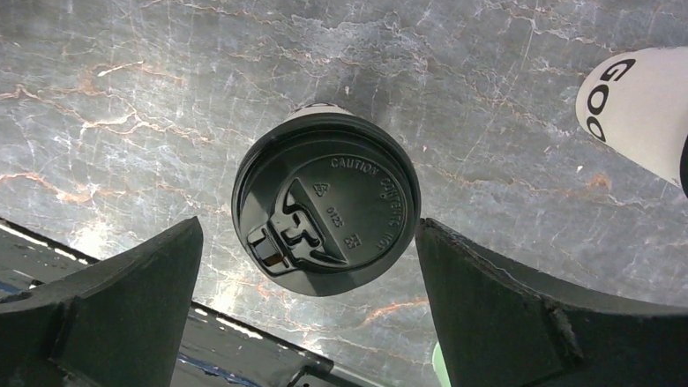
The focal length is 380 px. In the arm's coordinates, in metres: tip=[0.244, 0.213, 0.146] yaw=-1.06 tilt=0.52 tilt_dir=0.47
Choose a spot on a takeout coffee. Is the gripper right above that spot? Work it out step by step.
Takeout coffee: pixel (326, 204)
Where the gripper would land: (307, 206)
Error right in the picture: about 0.009 m
Error up in the picture: about 0.001 m
Picture right, in the arm's axes = (cos(yaw), sin(yaw)) = (cos(-1.06), sin(-1.06)) = (0.489, -0.872)
Picture up, in the arm's axes = (-sin(yaw), cos(yaw)) = (0.872, 0.489)
Move = error right * picture right + error up * picture up = 0.009 * (0.489, -0.872) + 0.001 * (0.872, 0.489) = (0.005, -0.007) m
Goal = tip + move = (0.244, 0.213) + (0.005, -0.007) = (0.249, 0.206) m
Distance to move = sqrt(0.005^2 + (-0.007)^2) = 0.009 m
Lined up (within 0.02 m)? 0.009 < 0.02, so yes
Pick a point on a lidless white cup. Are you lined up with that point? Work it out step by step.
Lidless white cup: pixel (641, 112)
Where the gripper would land: (307, 206)
Error right in the picture: about 0.184 m
Error up in the picture: about 0.030 m
Picture right, in the arm's axes = (cos(yaw), sin(yaw)) = (cos(-1.06), sin(-1.06)) = (0.489, -0.872)
Picture up, in the arm's axes = (-sin(yaw), cos(yaw)) = (0.872, 0.489)
Move = error right * picture right + error up * picture up = 0.184 * (0.489, -0.872) + 0.030 * (0.872, 0.489) = (0.116, -0.146) m
Goal = tip + move = (0.244, 0.213) + (0.116, -0.146) = (0.360, 0.067) m
Distance to move = sqrt(0.116^2 + (-0.146)^2) = 0.186 m
Lined up (within 0.02 m)? 0.186 >= 0.02, so no
